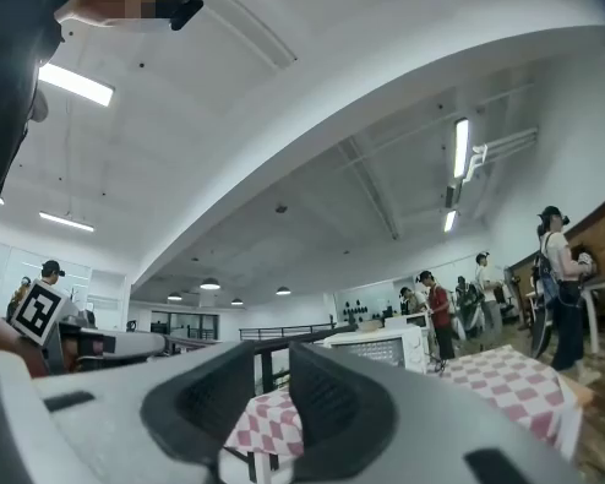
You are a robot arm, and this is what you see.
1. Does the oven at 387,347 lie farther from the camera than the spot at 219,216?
No.
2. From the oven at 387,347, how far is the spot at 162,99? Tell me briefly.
About 320 centimeters apart.
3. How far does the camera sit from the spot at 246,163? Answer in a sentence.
I'd say 141 centimeters.
